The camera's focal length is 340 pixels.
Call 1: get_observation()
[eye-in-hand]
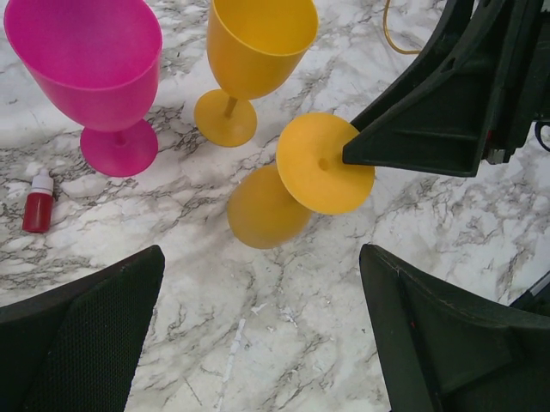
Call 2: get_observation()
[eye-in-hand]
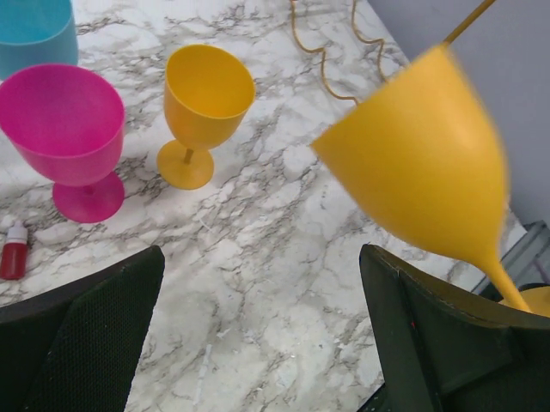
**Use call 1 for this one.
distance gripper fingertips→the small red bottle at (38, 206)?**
10.1in.

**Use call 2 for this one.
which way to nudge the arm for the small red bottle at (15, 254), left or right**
Left, judging by the image.

